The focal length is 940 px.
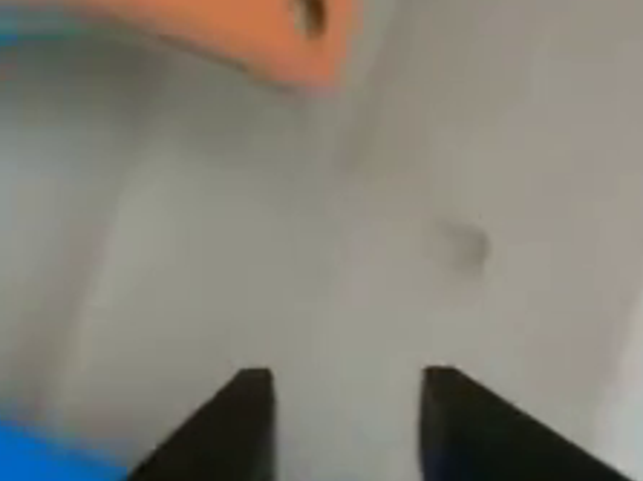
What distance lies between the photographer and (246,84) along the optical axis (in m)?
0.231

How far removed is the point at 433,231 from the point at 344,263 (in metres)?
0.026

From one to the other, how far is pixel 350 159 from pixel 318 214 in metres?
0.016

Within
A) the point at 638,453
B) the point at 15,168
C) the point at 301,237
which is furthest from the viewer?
the point at 638,453

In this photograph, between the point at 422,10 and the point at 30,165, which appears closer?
the point at 30,165

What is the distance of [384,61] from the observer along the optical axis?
0.243m

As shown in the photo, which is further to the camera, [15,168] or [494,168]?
[494,168]

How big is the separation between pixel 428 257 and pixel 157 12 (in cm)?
10.1

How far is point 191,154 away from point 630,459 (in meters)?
0.144

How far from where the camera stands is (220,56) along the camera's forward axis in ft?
0.637

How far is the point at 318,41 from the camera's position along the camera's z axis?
0.211 meters

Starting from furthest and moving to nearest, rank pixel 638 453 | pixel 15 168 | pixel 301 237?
pixel 638 453 > pixel 301 237 > pixel 15 168

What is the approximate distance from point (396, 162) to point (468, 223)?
25 mm

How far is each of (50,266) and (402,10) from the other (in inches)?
4.39

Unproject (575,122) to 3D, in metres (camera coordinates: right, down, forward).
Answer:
(0.069, -0.032, 0.260)

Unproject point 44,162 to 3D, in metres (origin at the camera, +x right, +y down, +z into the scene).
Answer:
(-0.065, -0.018, 0.214)

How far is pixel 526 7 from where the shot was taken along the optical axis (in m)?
0.257

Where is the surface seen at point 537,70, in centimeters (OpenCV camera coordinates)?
(5.8, -4.6, 25.8)

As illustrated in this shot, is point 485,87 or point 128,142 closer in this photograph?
point 128,142

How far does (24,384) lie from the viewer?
210 millimetres

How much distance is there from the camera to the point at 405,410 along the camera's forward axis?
24.0 cm

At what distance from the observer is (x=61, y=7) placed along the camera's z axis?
171mm

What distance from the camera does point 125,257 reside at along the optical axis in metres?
0.219
